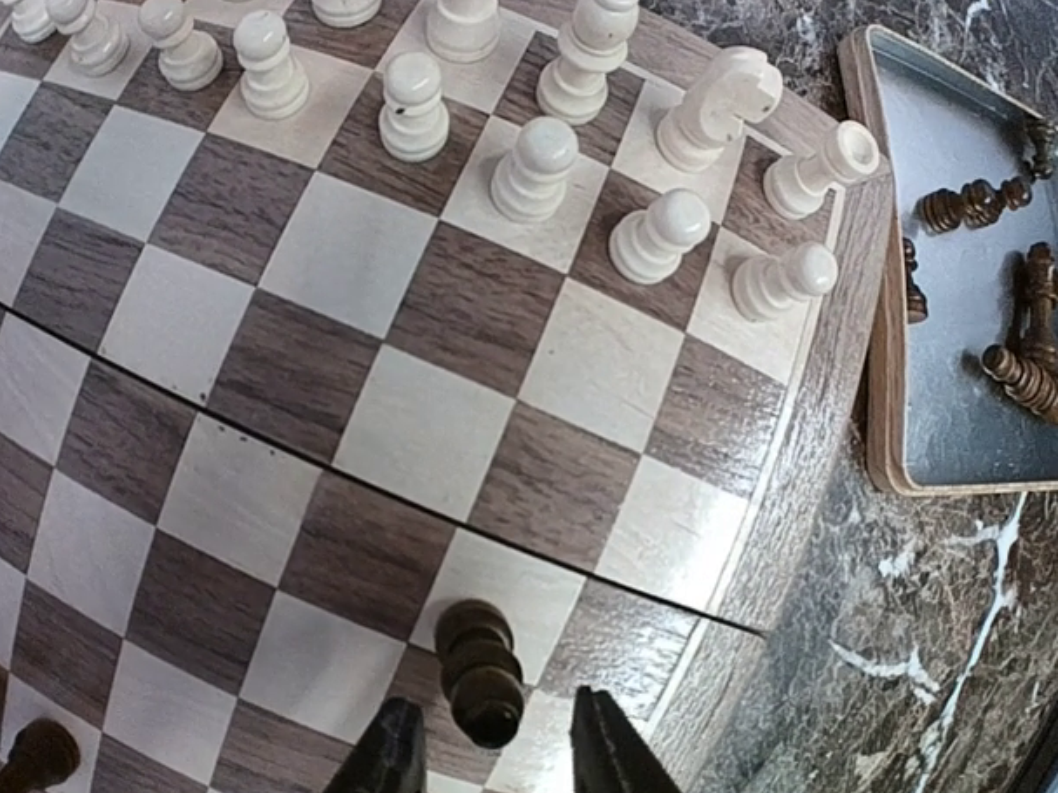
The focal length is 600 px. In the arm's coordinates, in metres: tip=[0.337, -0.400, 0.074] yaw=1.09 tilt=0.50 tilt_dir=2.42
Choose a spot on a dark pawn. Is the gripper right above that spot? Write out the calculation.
Dark pawn: at (483, 675)
Where the gripper would land: (499, 720)
Offset right in the picture ≈ -0.002 m
Offset up in the picture ≈ 0.009 m
Picture right, in the arm's axes = (cos(yaw), sin(yaw)) = (cos(1.09), sin(1.09)) = (0.462, 0.887)
Picture up, in the arm's axes = (-sin(yaw), cos(yaw)) = (-0.887, 0.462)
Move = offset right * picture right + offset up * picture up = -0.002 * (0.462, 0.887) + 0.009 * (-0.887, 0.462) = (-0.009, 0.002) m
New position = tip + move = (0.337, -0.400) + (-0.009, 0.002) = (0.328, -0.398) m
Distance to move = sqrt((-0.009)^2 + 0.002^2) = 0.009 m
Lined up (within 0.02 m)? 0.009 < 0.02, so yes
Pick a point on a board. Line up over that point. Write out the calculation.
Board: at (265, 358)
Where the gripper would land: (499, 720)
Offset right in the picture ≈ -0.045 m
Offset up in the picture ≈ 0.067 m
Picture right, in the arm's axes = (cos(yaw), sin(yaw)) = (cos(1.09), sin(1.09)) = (0.462, 0.887)
Picture up, in the arm's axes = (-sin(yaw), cos(yaw)) = (-0.887, 0.462)
Move = offset right * picture right + offset up * picture up = -0.045 * (0.462, 0.887) + 0.067 * (-0.887, 0.462) = (-0.080, -0.009) m
New position = tip + move = (0.337, -0.400) + (-0.080, -0.009) = (0.257, -0.409) m
Distance to move = sqrt((-0.080)^2 + (-0.009)^2) = 0.081 m
Lined up before the move (within 0.02 m)? 0.081 >= 0.02, so no
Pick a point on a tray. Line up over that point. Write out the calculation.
Tray: at (947, 434)
Where the gripper would land: (499, 720)
Offset right in the picture ≈ 0.168 m
Offset up in the picture ≈ 0.045 m
Picture right, in the arm's axes = (cos(yaw), sin(yaw)) = (cos(1.09), sin(1.09)) = (0.462, 0.887)
Picture up, in the arm's axes = (-sin(yaw), cos(yaw)) = (-0.887, 0.462)
Move = offset right * picture right + offset up * picture up = 0.168 * (0.462, 0.887) + 0.045 * (-0.887, 0.462) = (0.038, 0.170) m
New position = tip + move = (0.337, -0.400) + (0.038, 0.170) = (0.375, -0.230) m
Distance to move = sqrt(0.038^2 + 0.170^2) = 0.174 m
Lined up before the move (within 0.02 m)? 0.174 >= 0.02, so no
